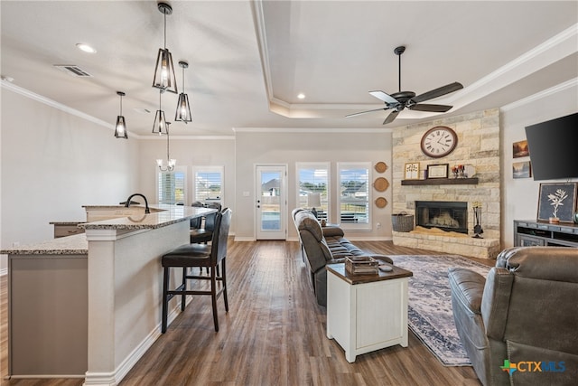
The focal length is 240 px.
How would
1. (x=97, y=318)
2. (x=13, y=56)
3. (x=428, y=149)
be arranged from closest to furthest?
1. (x=97, y=318)
2. (x=13, y=56)
3. (x=428, y=149)

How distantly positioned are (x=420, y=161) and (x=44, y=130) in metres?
7.70

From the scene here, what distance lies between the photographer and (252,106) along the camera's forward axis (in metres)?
4.68

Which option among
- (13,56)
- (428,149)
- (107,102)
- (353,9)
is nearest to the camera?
(353,9)

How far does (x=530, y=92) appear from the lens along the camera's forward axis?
4027mm

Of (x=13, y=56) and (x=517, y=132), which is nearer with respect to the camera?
(x=13, y=56)

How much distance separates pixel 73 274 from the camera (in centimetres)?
166

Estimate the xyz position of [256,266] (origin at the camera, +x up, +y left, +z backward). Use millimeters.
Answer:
(-1285, 563, -4215)

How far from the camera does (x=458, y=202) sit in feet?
17.6

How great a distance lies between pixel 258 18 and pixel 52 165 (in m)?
4.70

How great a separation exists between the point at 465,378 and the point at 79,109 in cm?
705

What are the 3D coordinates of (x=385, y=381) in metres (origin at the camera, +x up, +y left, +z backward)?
(-1.30, -0.66, -1.66)

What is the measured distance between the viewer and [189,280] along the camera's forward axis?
11.4 ft

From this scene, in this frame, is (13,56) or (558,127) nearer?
(13,56)

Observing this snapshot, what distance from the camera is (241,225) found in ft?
20.7

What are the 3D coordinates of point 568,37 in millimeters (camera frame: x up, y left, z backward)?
(1855, -3337, -2865)

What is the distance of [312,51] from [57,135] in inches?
195

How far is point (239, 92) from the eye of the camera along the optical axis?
4059 millimetres

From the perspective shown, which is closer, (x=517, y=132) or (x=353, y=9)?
(x=353, y=9)

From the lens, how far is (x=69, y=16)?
226 cm

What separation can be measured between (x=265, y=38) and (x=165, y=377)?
345 cm

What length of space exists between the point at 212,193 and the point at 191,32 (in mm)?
5166

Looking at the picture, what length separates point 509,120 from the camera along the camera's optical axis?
4652mm
